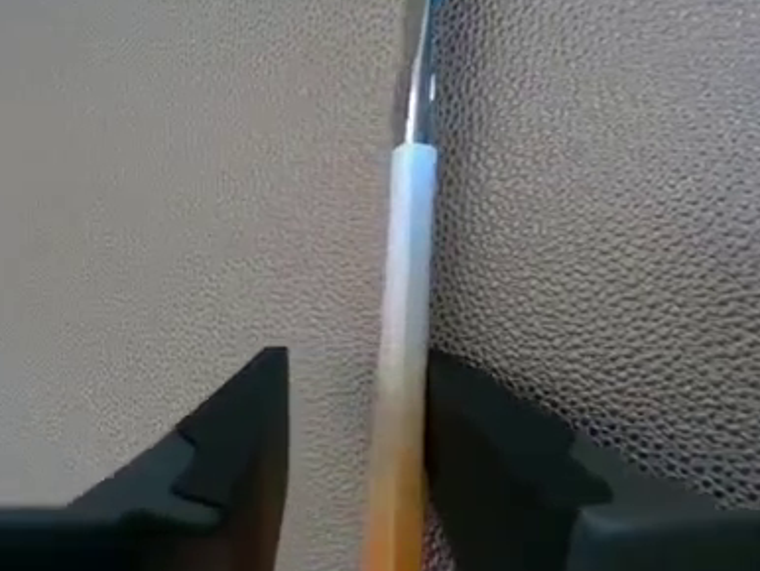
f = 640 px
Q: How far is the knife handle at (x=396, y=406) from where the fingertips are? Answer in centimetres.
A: 1.2
